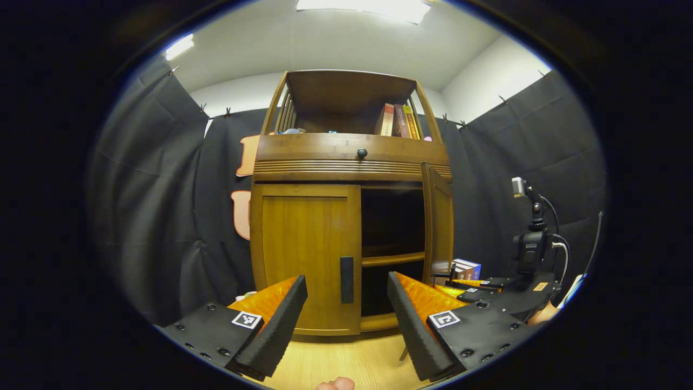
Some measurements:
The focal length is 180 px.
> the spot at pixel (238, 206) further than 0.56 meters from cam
yep
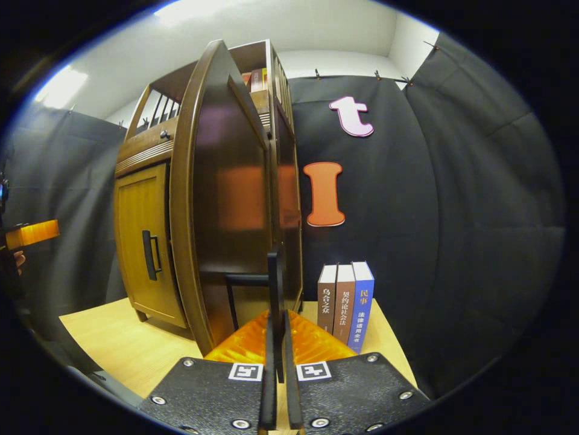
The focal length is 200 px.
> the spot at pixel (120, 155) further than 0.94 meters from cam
nope
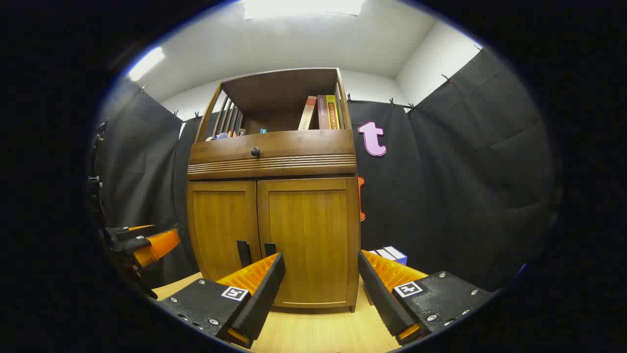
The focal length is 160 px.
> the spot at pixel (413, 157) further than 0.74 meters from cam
yep
